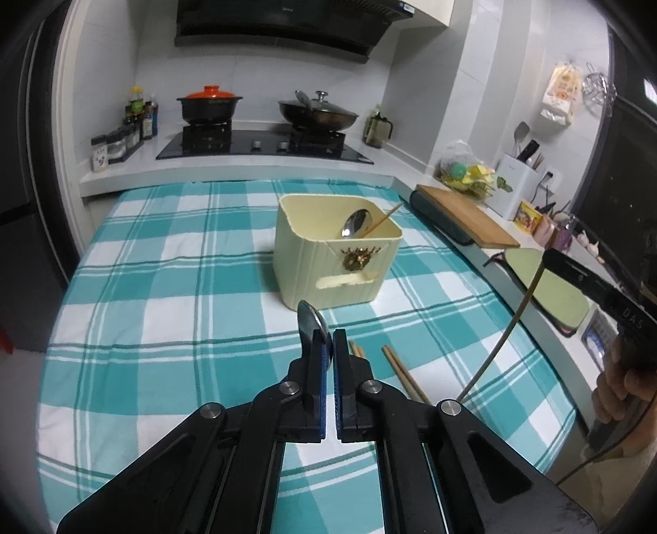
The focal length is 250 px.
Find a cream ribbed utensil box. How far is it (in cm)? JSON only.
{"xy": [320, 268], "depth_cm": 31.3}
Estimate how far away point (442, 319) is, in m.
0.406
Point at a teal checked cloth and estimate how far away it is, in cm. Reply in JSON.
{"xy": [174, 319], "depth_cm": 29.8}
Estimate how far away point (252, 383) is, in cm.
26.2
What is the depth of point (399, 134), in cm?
107.0
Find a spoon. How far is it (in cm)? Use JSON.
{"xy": [359, 221], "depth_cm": 42.8}
